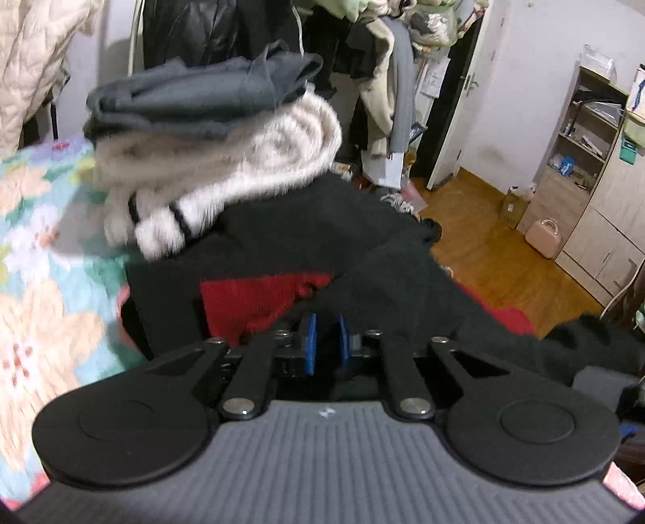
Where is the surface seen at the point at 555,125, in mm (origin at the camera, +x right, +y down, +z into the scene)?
(1958, -1062, 1846)

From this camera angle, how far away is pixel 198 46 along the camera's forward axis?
27.13 inches

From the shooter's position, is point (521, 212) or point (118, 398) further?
point (521, 212)

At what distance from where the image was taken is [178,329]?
0.501 ft

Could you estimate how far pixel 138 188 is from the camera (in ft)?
0.726

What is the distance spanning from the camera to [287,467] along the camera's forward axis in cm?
4.3

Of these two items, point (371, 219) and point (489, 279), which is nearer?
point (371, 219)

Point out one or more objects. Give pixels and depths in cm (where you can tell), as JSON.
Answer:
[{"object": "red garment", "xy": [258, 298], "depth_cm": 16.5}, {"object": "wooden floor", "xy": [504, 250], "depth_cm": 183.8}, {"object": "floral bedspread", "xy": [36, 250]}, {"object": "grey garment", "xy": [194, 97], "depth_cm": 18.5}, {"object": "black garment", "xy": [387, 274]}, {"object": "cabinet", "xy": [597, 194]}]

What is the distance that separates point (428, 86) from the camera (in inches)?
71.72

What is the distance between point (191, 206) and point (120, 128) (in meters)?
0.090

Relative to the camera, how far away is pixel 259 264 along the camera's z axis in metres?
0.182

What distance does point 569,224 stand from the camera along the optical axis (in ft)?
5.798

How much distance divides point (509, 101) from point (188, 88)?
2863mm

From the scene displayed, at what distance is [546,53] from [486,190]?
1504 mm

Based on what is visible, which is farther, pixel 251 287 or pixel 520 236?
pixel 520 236

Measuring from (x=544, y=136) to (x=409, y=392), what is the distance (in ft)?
9.385

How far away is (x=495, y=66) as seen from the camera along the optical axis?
2.062m

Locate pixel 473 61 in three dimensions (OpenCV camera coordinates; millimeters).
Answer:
(1068, -1357, 1666)
